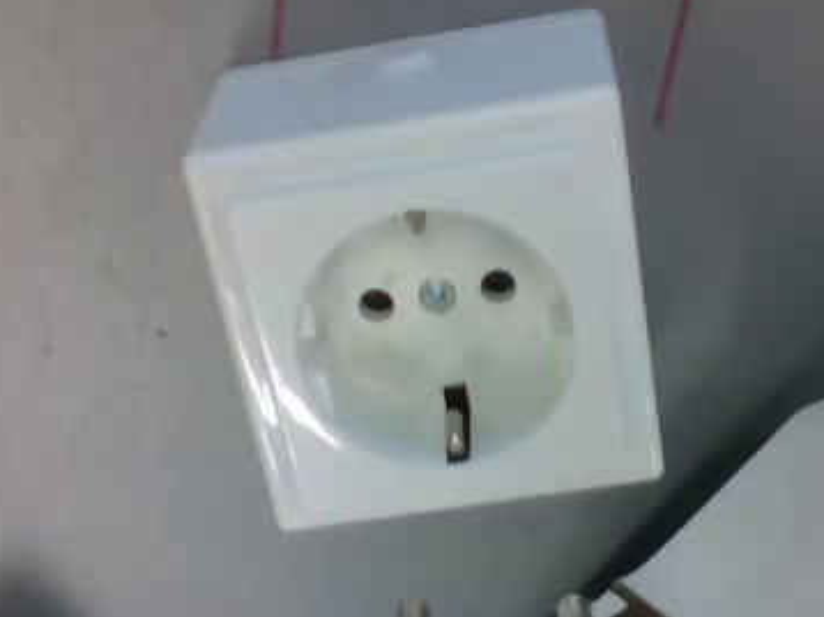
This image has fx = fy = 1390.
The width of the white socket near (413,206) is 5.8cm.
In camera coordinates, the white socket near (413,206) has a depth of 18.8cm.
